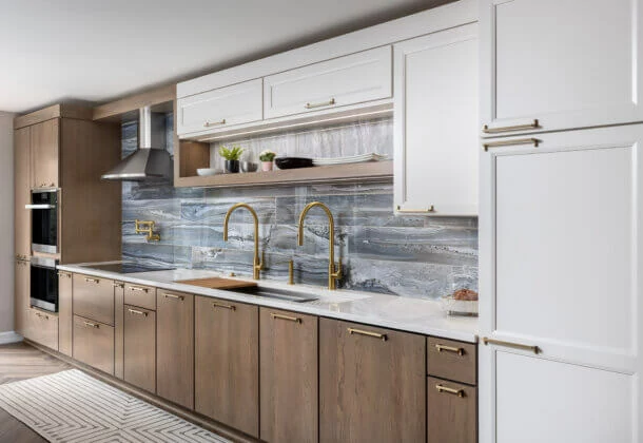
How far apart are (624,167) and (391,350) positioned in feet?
3.88

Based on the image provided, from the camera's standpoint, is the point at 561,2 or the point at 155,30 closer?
the point at 561,2

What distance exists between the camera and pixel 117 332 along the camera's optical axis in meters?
4.27

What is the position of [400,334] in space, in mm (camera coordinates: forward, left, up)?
(2438, -339, -490)

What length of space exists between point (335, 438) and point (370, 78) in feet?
5.93

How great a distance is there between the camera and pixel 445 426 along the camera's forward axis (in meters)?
2.28

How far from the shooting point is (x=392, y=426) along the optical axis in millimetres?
2459

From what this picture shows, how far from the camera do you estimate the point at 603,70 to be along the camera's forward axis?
1912 mm

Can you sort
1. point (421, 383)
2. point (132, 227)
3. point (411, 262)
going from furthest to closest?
1. point (132, 227)
2. point (411, 262)
3. point (421, 383)

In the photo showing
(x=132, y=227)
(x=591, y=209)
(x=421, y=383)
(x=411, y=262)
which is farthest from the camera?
(x=132, y=227)

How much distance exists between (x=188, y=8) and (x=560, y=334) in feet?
7.68

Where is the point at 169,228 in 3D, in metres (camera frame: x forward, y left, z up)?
(4.94, 1.33, -0.06)

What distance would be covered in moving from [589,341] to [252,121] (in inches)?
93.7

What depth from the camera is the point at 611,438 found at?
6.24 ft

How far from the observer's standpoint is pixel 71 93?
4.88m

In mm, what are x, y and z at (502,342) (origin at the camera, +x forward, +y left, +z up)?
(2145, -687, -459)

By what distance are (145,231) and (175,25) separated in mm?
2400

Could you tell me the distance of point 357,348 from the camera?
2.61 meters

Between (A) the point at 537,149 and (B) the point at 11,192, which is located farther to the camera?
(B) the point at 11,192

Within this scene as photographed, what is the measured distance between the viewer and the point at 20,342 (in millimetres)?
5832

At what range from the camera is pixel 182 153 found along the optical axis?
4.20 metres

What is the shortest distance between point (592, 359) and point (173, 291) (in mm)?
2573

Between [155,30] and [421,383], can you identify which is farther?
[155,30]
